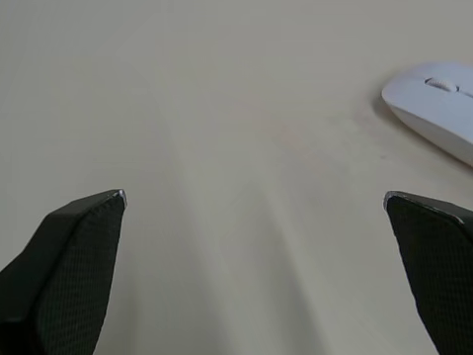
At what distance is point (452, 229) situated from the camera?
7.6 centimetres

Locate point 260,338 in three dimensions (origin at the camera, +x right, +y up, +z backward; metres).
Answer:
(0.009, -0.063, -0.154)

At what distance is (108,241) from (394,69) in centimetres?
22.1

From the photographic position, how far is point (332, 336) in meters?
0.15

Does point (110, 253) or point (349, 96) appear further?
point (349, 96)

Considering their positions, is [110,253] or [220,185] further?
[220,185]

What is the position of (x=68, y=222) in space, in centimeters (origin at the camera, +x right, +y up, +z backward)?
(-3.2, -0.9, -7.2)

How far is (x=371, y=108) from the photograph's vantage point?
228 millimetres

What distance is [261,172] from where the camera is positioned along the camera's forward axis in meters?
0.21

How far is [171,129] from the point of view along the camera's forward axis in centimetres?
22.9

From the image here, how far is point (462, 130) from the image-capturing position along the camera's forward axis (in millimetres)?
204

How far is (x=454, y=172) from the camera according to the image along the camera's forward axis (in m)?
0.20

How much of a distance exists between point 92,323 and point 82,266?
0.01 m

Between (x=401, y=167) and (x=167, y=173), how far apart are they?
121 mm

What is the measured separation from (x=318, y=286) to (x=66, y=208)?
11.4cm

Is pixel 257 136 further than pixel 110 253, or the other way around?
pixel 257 136

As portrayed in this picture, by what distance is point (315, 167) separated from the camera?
0.20 m
